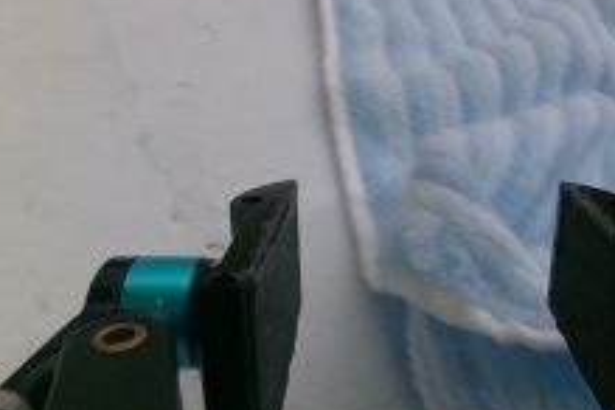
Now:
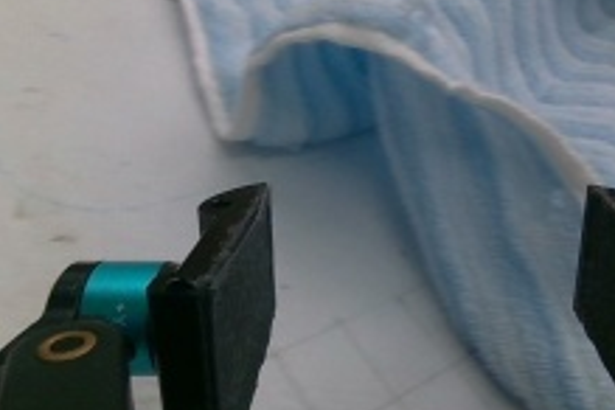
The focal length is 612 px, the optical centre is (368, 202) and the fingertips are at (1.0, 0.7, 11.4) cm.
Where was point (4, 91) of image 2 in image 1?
[160, 85]
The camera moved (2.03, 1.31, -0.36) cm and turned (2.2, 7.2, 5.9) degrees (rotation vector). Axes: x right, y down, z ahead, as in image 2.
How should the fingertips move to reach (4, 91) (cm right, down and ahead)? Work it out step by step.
In image 1: (160, 85)
Lens distortion: small
With the camera's turn undone = (160, 85) rotated by (-2.2, -7.2, -5.9) degrees = (61, 131)
Parallax in x = 61 - 4 = 57 px
Pixels from centre = 61 - 368 = -307 px
Depth = (focal length * move right - pixels from centre * move ahead) / parallax = (612 * 2.03 - (-307) * (-0.36)) / 57 = (1242.36 - 110.52) / 57 = 1131.84 / 57 = 19.9 cm
Right of the camera = (x - centre x) * depth / focal length = (4 - 368) * 19.9 / 612 = -11.8 cm
Down from the camera = (y - centre y) * depth / focal length = (91 - 202) * 19.9 / 612 = -3.6 cm
From the fingertips = (right, down, depth) - fingertips = (-11.8, -3.6, 19.9) - (1.0, 0.7, 11.4) = (-12.8, -4.3, 8.5) cm
Between the fingers? no
